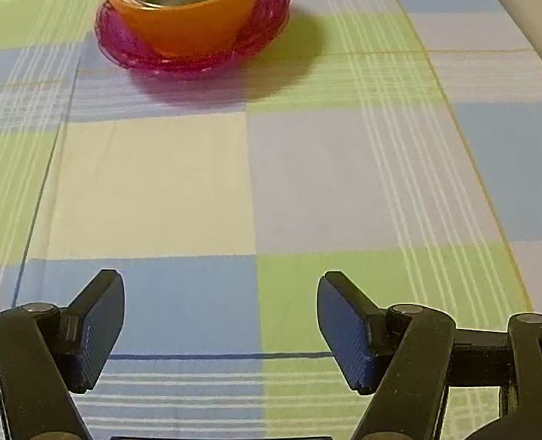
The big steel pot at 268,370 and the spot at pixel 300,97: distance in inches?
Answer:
I don't see any big steel pot in this image.
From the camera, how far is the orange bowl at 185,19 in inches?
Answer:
about 17.4 inches
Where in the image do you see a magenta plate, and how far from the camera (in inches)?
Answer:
268,26, 19.0 inches
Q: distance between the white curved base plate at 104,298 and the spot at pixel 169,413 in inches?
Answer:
I can't see the white curved base plate here.
